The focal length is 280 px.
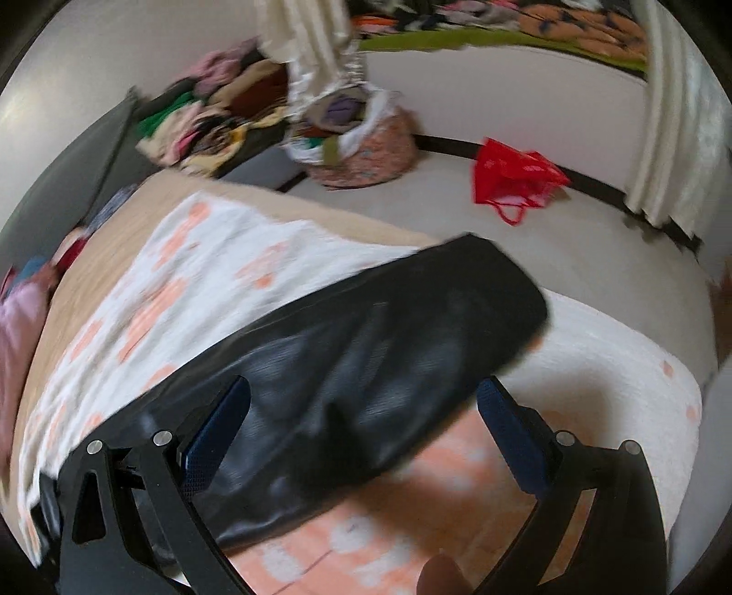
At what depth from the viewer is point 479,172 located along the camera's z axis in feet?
3.359

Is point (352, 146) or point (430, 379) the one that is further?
point (352, 146)

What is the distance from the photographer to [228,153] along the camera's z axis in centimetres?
108.3

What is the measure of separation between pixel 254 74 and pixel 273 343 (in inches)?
60.83

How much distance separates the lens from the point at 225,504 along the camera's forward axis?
13.3 cm

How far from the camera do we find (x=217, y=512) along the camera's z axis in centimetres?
12.8

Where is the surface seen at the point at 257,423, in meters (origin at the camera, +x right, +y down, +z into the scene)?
(-0.072, 0.083, 0.166)

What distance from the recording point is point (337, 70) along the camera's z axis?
107.0 centimetres

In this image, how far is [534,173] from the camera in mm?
862

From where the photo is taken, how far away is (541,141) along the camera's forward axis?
893 millimetres

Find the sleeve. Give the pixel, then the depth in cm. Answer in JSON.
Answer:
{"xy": [438, 302], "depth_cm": 19.1}

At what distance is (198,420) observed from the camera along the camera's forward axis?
0.074 m

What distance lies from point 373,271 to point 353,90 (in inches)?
51.05

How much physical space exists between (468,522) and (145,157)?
2000mm

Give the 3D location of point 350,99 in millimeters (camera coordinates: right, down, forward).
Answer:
(-62, -903, 1026)

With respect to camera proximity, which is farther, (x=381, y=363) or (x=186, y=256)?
(x=186, y=256)

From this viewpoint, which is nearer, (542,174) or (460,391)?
(460,391)
